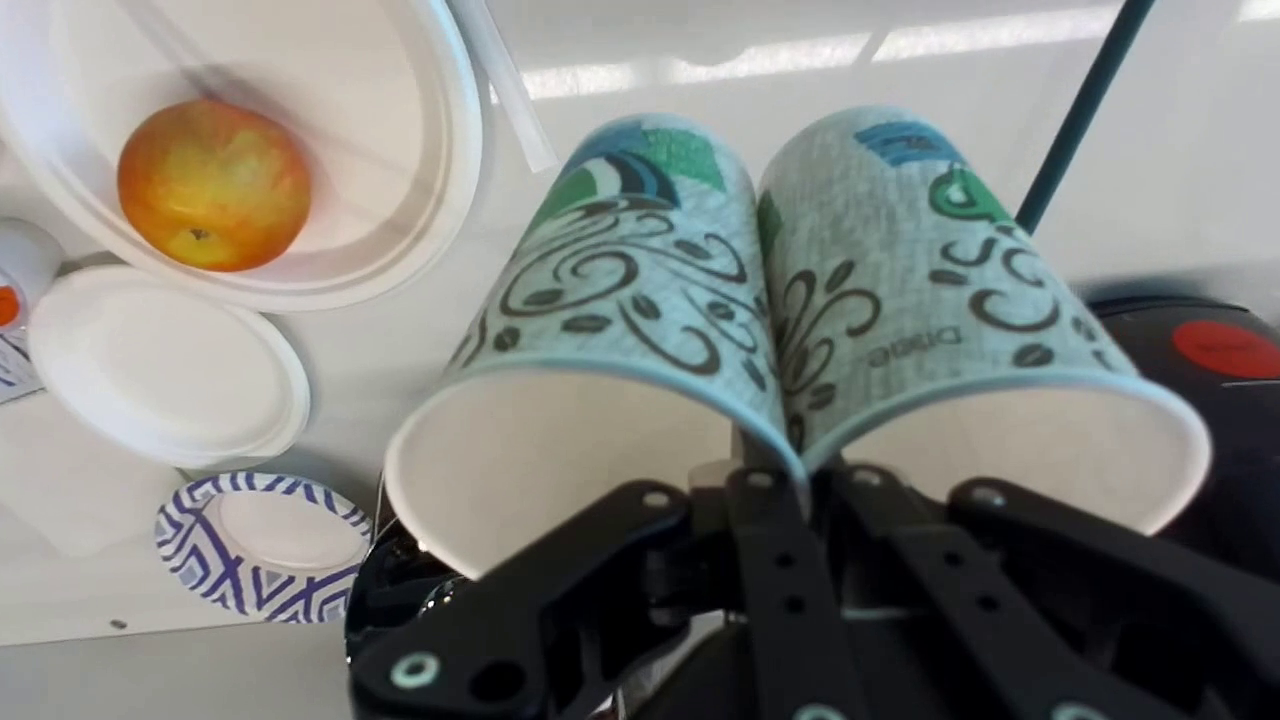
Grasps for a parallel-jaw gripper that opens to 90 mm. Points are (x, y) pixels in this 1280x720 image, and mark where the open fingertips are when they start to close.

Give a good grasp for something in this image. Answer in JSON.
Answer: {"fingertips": [[133, 107], [300, 255]]}

